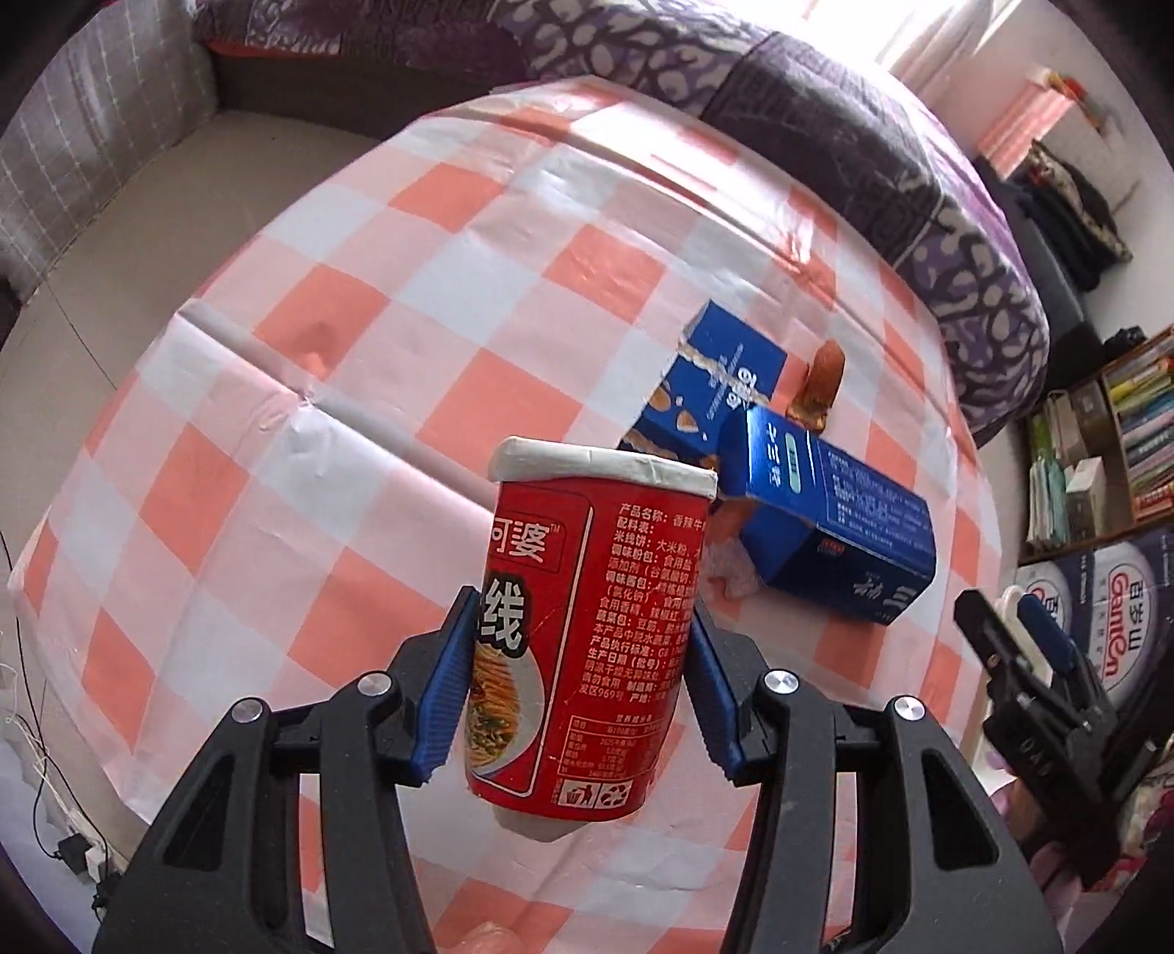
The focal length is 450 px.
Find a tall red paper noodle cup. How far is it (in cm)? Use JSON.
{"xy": [584, 632], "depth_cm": 8.9}
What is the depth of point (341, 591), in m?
0.162
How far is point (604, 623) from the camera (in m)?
0.089
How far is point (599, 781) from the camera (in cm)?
8.6
